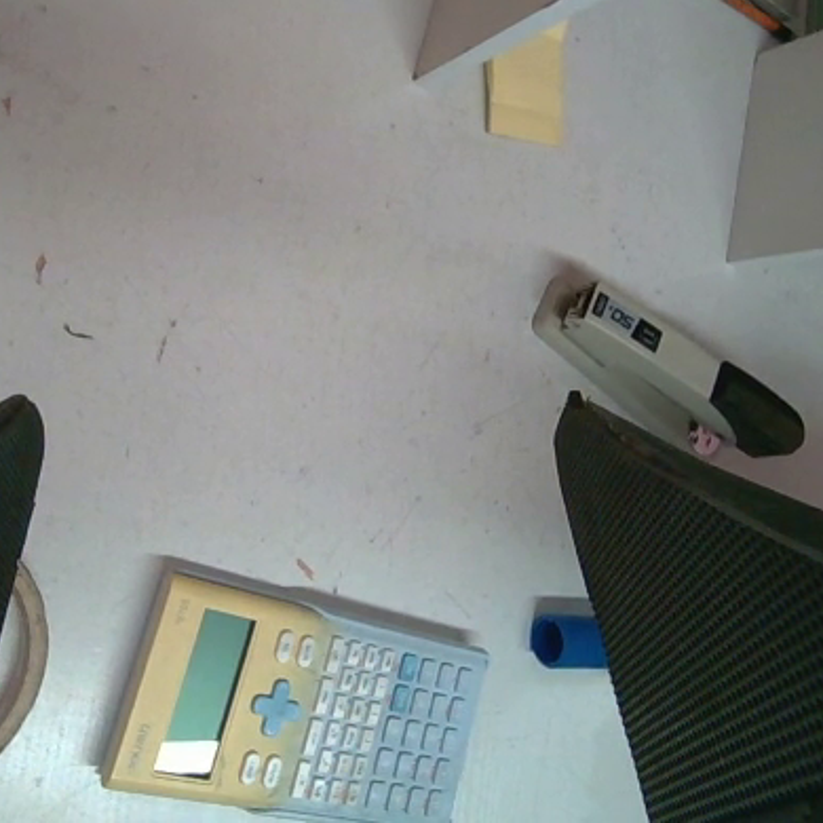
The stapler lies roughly 331 millimetres from the fingertips.
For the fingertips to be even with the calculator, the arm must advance 9 millimetres.
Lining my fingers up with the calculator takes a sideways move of 12 millimetres to the left.
